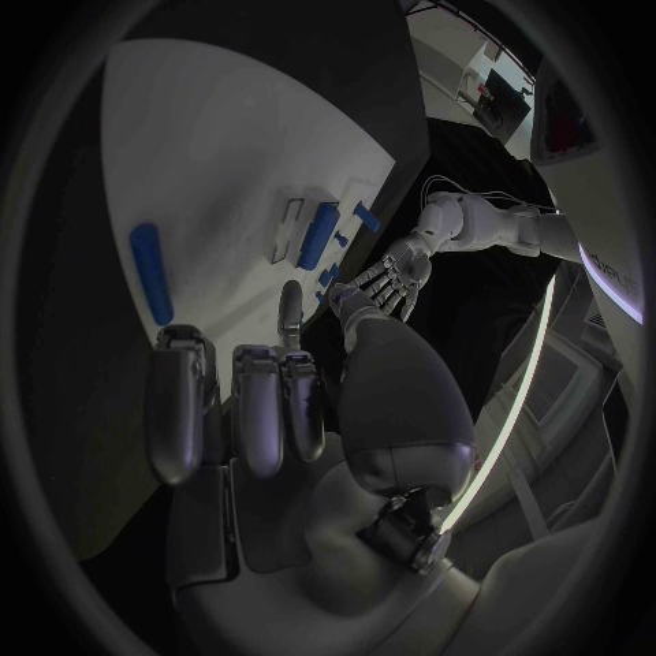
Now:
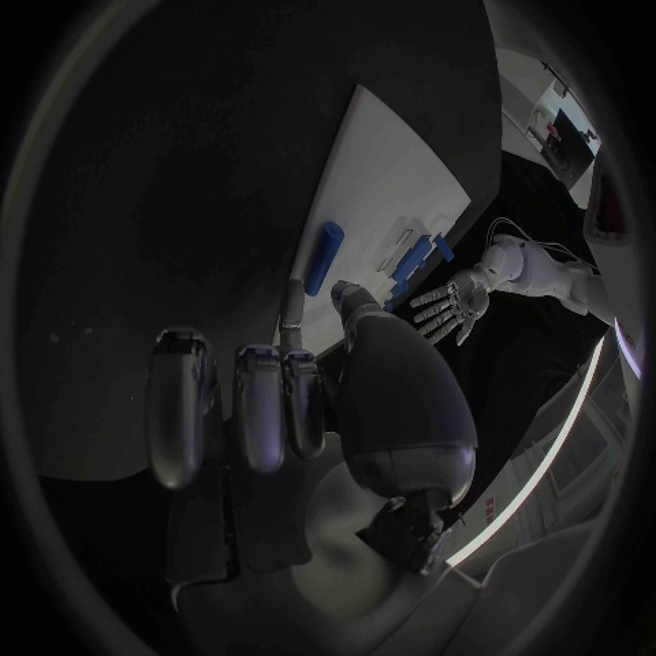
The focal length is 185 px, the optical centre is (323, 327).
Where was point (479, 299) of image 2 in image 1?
[420, 267]
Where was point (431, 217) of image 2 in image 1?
[341, 183]
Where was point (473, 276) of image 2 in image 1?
[410, 243]
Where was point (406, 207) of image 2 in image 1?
[285, 171]
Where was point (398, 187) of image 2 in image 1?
[252, 145]
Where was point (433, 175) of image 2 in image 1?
[318, 121]
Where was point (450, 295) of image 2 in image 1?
[388, 270]
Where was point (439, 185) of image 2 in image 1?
[335, 136]
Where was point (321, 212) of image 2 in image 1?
[126, 221]
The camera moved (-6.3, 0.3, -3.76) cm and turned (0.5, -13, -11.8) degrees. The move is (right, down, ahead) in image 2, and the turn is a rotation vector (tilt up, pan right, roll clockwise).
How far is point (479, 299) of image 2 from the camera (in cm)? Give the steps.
Same point in image 1: (420, 267)
Lens distortion: too large to triangulate
Depth by eye ≈ 32.8 cm
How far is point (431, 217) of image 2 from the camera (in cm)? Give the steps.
Same point in image 1: (341, 183)
Lens distortion: too large to triangulate
Depth by eye ≈ 21.0 cm
